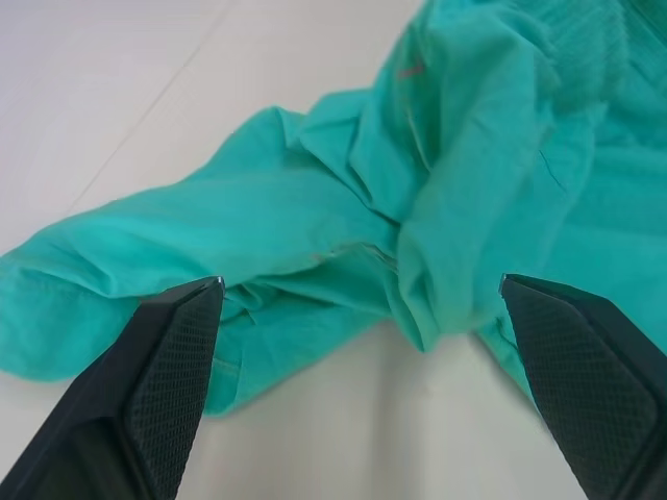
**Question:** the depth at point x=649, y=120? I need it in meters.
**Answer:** 0.180 m

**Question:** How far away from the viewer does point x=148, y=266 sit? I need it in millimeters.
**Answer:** 149 mm

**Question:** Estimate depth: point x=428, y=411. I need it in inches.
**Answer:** 6.5 in

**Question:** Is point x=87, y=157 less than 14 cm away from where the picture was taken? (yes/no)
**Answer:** no

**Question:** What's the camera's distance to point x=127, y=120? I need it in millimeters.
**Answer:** 278 mm

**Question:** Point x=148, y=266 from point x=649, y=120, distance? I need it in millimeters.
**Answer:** 221 mm

